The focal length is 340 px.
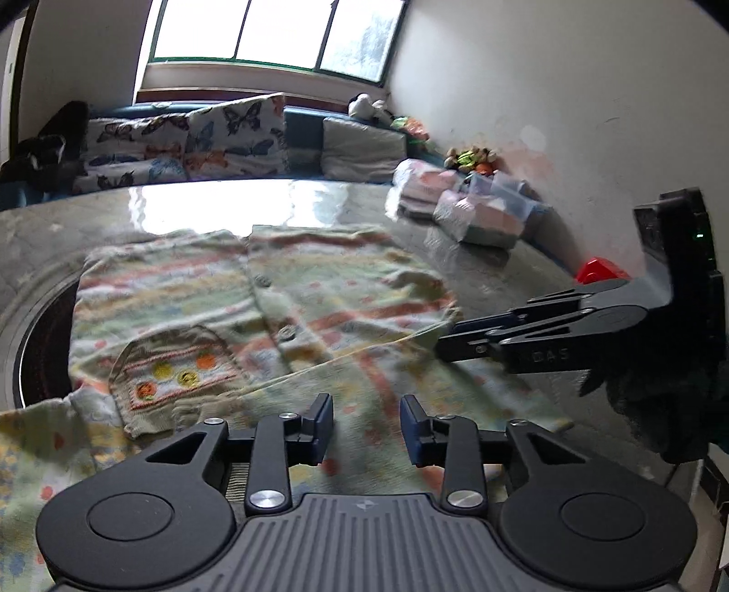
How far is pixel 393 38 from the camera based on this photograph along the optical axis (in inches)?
89.82

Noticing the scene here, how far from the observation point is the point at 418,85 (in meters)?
2.277

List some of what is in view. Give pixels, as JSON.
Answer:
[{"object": "round dark inset", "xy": [41, 346]}]

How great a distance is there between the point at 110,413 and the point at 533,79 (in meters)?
2.335

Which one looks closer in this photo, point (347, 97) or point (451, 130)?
point (451, 130)

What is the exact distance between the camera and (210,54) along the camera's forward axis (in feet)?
5.752

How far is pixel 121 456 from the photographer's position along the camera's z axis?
129 mm

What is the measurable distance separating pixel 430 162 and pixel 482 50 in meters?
0.973

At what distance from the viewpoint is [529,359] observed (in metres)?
0.169

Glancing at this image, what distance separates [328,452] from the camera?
0.150m

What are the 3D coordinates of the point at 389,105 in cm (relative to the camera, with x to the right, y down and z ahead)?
(18.9, -191.3, 260.1)

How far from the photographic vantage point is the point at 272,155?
1.653 metres

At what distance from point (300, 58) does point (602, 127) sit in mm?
2275

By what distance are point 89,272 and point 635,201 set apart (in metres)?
1.959

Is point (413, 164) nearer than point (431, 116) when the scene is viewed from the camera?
Yes

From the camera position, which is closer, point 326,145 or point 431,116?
point 326,145

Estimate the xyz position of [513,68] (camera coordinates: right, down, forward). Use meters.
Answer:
(0.926, -1.604, 1.576)

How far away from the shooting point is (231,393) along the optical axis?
175 mm
